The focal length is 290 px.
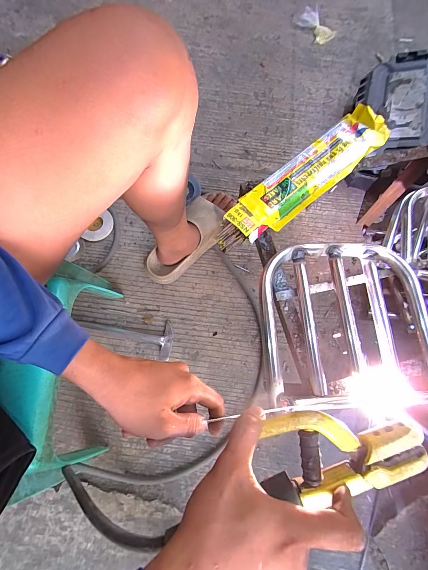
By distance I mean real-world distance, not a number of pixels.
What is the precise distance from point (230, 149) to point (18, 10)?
3.022ft

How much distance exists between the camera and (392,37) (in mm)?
1030

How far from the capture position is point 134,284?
744 mm

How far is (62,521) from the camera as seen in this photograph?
586 millimetres

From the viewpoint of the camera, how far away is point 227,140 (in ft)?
2.902

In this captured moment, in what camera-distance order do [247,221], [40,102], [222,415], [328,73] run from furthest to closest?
[328,73], [247,221], [222,415], [40,102]

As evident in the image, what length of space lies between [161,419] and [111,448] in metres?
0.469

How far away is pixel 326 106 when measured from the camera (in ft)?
3.047

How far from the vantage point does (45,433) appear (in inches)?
15.78

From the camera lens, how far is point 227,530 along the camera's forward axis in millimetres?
208

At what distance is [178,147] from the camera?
13.19 inches

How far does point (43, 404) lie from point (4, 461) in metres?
0.078

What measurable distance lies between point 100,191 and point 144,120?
0.085m

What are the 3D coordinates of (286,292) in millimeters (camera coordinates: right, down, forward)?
(111, 11, 438)

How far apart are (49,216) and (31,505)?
638 mm

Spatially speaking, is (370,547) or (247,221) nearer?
(247,221)

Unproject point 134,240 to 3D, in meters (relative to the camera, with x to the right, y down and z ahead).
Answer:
(-0.216, -0.121, 0.779)

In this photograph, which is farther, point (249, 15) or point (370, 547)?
point (249, 15)

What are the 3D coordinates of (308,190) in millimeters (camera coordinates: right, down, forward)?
(154, -155, 469)

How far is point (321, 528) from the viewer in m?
0.211

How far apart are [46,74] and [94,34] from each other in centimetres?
4.9

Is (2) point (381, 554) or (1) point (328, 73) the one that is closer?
(2) point (381, 554)

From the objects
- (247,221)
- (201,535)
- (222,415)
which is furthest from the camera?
(247,221)
